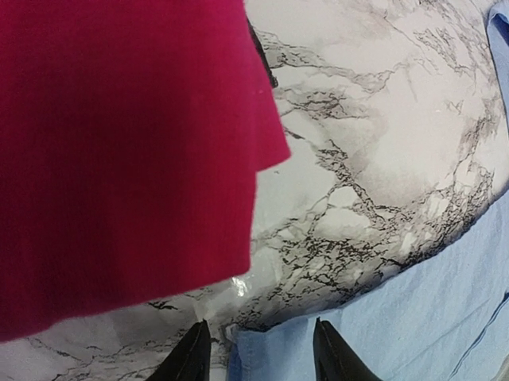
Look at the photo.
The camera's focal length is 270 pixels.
Query: Sorting detections by x descending, would the fabric at (x=140, y=127) come after or before an object sitting exactly at the image centre? Format: JSON
Result: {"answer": "after"}
Query: If the camera pans steadily, which direction, right or left, makes the fabric at (x=140, y=127) drop out of view soonest? Format: JSON
Result: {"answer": "right"}
